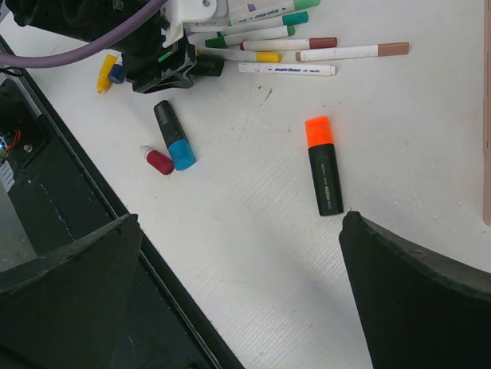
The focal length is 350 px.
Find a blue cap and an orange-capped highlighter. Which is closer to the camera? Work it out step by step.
Blue cap: at (179, 149), depth ≈ 42.9 cm
Orange-capped highlighter: at (318, 128), depth ≈ 36.6 cm
Depths: 36.6 < 42.9
Answer: orange-capped highlighter
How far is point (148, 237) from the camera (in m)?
0.43
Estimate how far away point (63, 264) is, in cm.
8.8
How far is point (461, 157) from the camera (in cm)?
32.3
